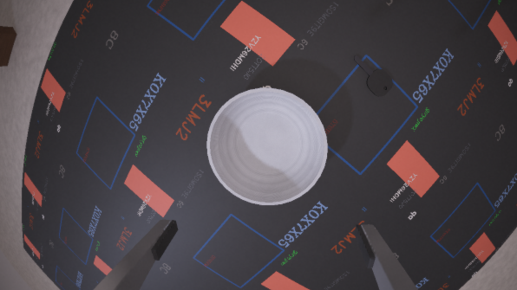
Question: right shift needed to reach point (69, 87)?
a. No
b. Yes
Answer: a

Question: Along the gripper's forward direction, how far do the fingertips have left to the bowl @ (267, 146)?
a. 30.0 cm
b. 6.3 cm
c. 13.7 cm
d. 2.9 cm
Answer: c

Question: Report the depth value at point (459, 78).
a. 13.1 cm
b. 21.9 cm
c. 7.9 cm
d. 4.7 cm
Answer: b

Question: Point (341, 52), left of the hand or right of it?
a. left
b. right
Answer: b

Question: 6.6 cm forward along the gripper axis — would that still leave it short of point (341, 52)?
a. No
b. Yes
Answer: b

